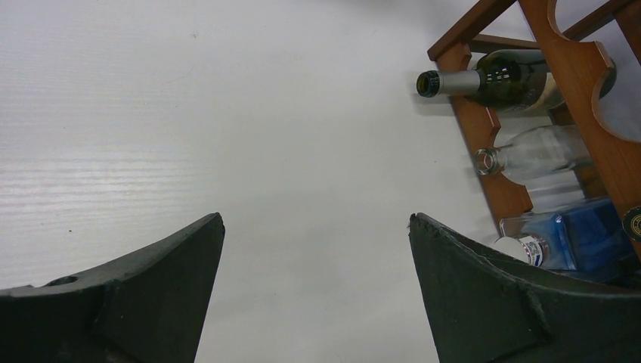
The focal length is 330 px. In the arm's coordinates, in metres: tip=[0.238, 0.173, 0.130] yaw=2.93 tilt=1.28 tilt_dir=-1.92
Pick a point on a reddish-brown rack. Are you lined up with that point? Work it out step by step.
Reddish-brown rack: pixel (580, 62)
Where the gripper would land if it went straight down: (251, 255)
Offset right in the image ≈ 0.244 m
Offset up in the image ≈ 0.162 m
Image right, in the arm's axes = (cos(yaw), sin(yaw)) = (cos(2.93), sin(2.93)) = (-0.978, 0.210)
Image up, in the arm's axes = (-sin(yaw), cos(yaw)) = (-0.210, -0.978)
Move = offset right × image right + offset up × image up = 0.244 × (-0.978, 0.210) + 0.162 × (-0.210, -0.978) = (-0.273, -0.107) m
New position = tip + move = (0.238, 0.173) + (-0.273, -0.107) = (-0.035, 0.066) m
Distance to move = √((-0.273)² + (-0.107)²) = 0.293 m
Lined up (within 0.02 m)? 0.293 ≥ 0.02, so no
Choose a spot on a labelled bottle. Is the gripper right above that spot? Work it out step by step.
Labelled bottle: pixel (571, 240)
Where the gripper would land if it went straight down: (251, 255)
Offset right in the image ≈ 0.255 m
Offset up in the image ≈ 0.015 m
Image right, in the arm's axes = (cos(yaw), sin(yaw)) = (cos(2.93), sin(2.93)) = (-0.978, 0.210)
Image up, in the arm's axes = (-sin(yaw), cos(yaw)) = (-0.210, -0.978)
Move = offset right × image right + offset up × image up = 0.255 × (-0.978, 0.210) + 0.015 × (-0.210, -0.978) = (-0.253, 0.039) m
New position = tip + move = (0.238, 0.173) + (-0.253, 0.039) = (-0.015, 0.212) m
Distance to move = √((-0.253)² + 0.039²) = 0.256 m
Lined up (within 0.02 m)? 0.256 ≥ 0.02, so no
